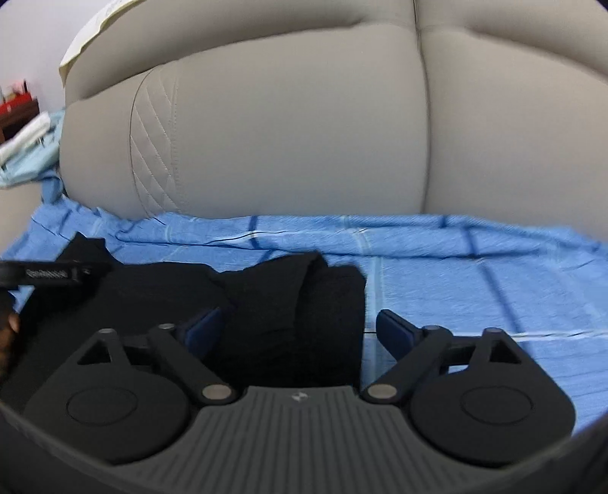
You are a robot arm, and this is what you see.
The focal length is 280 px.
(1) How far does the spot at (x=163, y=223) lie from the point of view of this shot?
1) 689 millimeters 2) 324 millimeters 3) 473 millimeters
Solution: 2)
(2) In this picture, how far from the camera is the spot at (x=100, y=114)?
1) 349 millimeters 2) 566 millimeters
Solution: 1)
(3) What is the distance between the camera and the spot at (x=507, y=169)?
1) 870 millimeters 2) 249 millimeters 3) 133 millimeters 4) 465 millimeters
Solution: 2)
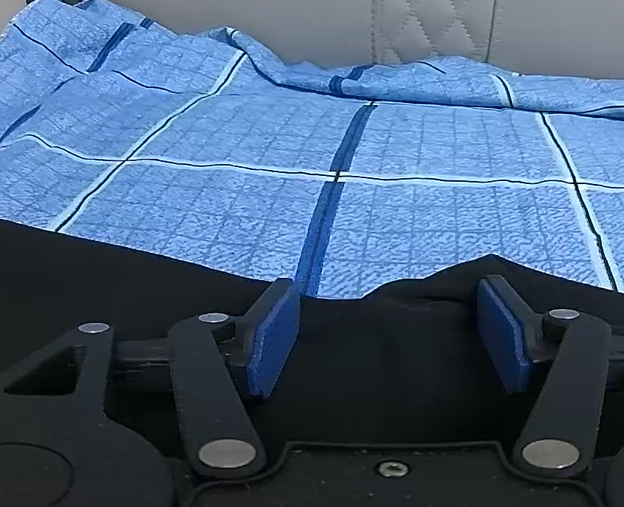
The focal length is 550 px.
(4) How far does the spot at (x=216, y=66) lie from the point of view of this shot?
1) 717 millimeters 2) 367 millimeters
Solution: 2)
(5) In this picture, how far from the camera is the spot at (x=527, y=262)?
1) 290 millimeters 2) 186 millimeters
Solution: 2)
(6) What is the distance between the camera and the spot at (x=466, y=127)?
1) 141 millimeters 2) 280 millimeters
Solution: 2)
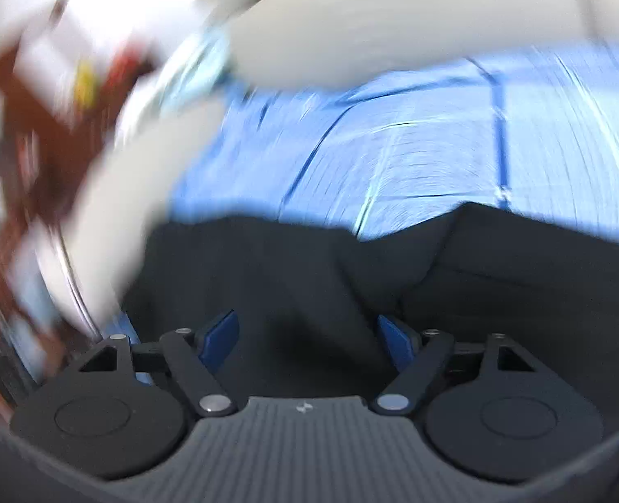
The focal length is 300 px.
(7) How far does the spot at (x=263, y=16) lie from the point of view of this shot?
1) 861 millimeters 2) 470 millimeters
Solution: 2)
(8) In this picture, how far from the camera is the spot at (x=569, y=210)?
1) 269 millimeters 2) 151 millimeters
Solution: 2)
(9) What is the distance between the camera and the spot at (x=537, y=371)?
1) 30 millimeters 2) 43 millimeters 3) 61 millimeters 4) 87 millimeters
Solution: 3)
